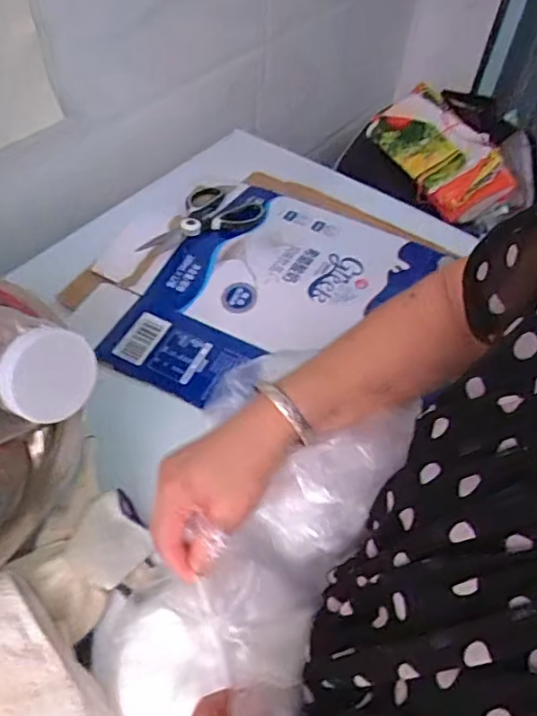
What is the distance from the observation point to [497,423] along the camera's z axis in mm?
253

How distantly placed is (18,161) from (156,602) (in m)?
0.54

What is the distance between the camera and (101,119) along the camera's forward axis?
29.76 inches

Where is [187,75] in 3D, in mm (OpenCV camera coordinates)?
(-125, -434, 870)

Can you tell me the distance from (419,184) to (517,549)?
3.132 feet

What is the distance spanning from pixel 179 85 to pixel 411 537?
804 mm

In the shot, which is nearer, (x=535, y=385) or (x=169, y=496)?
(x=535, y=385)

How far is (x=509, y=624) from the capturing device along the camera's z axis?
206mm

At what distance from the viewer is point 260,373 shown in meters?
0.48

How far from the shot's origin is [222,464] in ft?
1.28

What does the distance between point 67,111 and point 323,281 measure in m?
0.38

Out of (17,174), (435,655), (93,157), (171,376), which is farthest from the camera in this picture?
(93,157)

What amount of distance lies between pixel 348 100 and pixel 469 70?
412 millimetres

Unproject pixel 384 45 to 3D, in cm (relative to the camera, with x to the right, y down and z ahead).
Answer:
(27.0, -72.8, 131.7)

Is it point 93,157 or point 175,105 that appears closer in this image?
point 93,157

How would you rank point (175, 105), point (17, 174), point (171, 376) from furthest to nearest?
point (175, 105) → point (17, 174) → point (171, 376)

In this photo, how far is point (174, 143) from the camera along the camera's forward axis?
90.4 centimetres

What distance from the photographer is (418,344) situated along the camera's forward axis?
0.42m

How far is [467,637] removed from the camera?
0.22 m

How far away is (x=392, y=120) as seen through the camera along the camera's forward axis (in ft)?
3.70

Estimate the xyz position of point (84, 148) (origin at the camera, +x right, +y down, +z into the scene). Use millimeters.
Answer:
(-243, -278, 751)

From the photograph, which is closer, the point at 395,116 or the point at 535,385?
the point at 535,385

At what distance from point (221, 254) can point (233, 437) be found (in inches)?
13.72
